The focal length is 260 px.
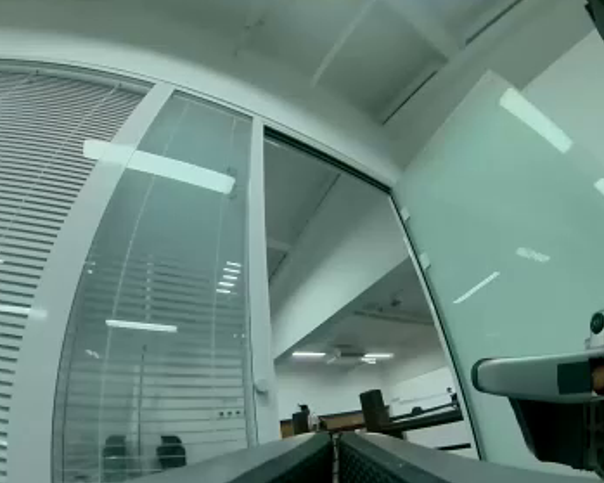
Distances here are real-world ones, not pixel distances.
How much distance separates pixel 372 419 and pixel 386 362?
228.9cm

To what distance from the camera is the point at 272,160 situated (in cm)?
311.8

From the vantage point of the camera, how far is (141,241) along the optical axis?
0.606 metres

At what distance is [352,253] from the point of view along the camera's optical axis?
2810 millimetres

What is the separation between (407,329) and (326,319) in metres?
1.798

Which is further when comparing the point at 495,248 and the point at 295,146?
the point at 295,146

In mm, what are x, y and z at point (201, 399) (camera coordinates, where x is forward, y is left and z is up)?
(450, 213, -305)

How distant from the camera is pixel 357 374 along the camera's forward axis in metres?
3.977

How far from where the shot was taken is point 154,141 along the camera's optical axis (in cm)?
83.8

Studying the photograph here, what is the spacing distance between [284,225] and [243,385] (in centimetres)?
334.5

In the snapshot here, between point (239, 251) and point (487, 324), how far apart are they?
100.8 centimetres

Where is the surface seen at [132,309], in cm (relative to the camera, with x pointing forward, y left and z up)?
(50.0, 36.3, -12.5)

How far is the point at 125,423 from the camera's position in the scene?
35.7 cm

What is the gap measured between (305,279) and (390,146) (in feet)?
6.263

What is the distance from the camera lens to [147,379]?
428 mm

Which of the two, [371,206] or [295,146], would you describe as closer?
[295,146]

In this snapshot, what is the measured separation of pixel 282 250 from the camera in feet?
13.381

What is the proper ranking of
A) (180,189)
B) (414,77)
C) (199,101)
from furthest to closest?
1. (414,77)
2. (199,101)
3. (180,189)

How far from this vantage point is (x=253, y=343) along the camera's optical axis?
560 mm

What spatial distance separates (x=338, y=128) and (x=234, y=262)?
145.7cm

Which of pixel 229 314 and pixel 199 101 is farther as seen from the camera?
pixel 199 101

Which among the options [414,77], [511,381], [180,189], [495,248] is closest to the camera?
[511,381]

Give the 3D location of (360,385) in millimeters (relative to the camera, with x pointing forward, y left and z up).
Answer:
(3836, -968, -2393)
